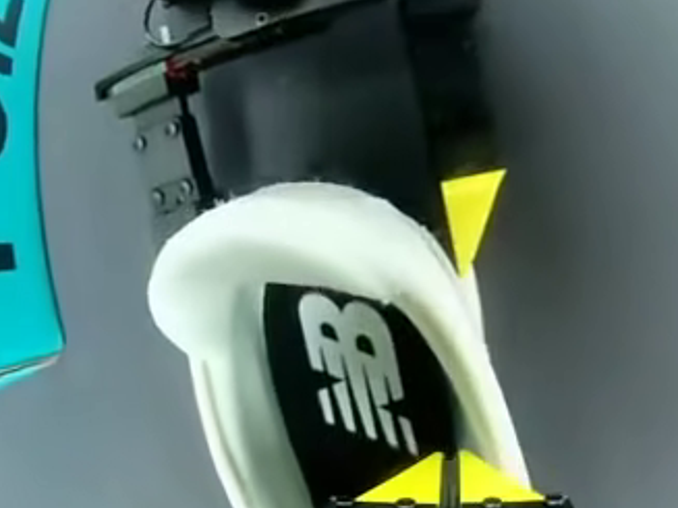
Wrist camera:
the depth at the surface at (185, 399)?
19.9 centimeters

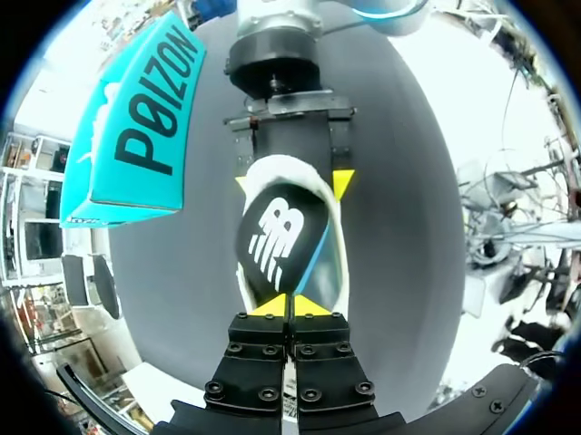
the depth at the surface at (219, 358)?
24.3 centimeters

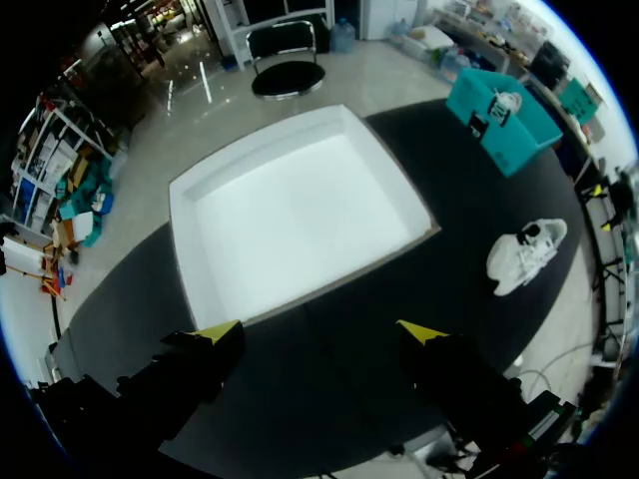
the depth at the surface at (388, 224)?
37.4 centimeters

